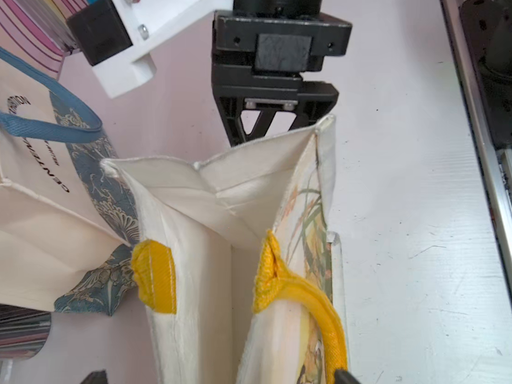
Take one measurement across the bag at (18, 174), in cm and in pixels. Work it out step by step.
Actual size ≈ 27.8 cm
Opposite edges: (4, 303), (30, 66)
Size in pixels = sqrt((30 - 4)^2 + (303 - 66)^2) = 238 px
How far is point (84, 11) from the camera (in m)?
0.170
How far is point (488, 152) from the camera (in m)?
0.337
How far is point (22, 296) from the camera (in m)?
0.316
